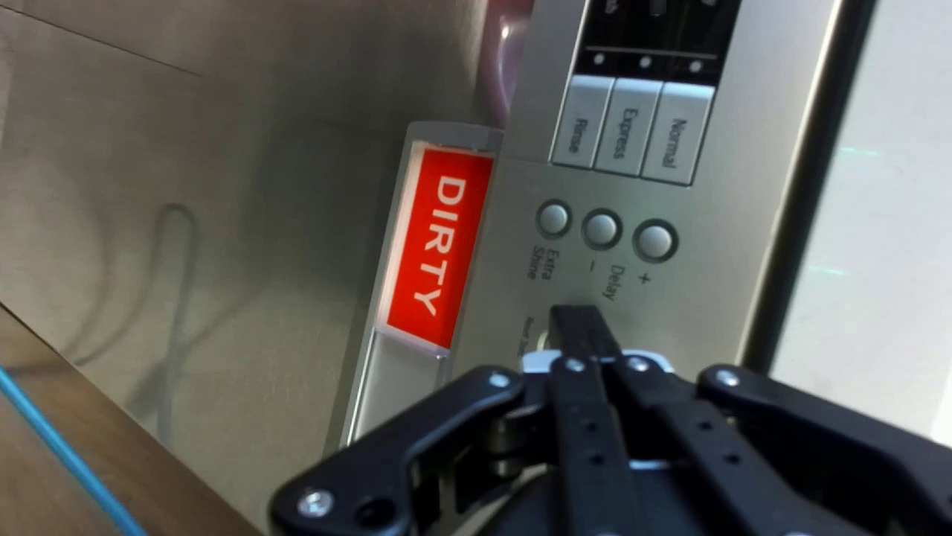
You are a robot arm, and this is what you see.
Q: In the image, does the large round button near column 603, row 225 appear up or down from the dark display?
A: down
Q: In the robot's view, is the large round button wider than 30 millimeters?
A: nope
